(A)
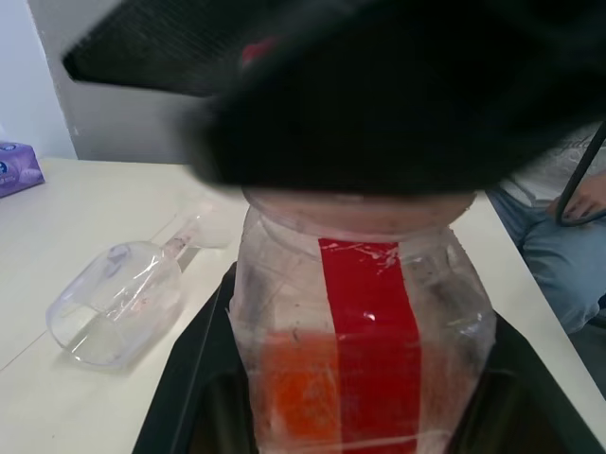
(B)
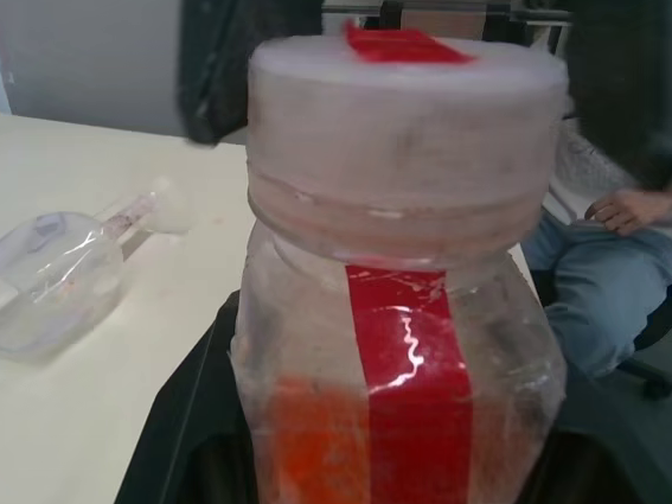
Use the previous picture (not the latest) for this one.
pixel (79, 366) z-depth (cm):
26.3
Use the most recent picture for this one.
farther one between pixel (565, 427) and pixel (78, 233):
pixel (78, 233)
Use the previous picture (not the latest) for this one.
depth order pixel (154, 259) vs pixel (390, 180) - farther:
pixel (154, 259)
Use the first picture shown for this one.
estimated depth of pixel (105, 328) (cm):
25.5
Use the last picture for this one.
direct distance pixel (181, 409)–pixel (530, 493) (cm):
4.7
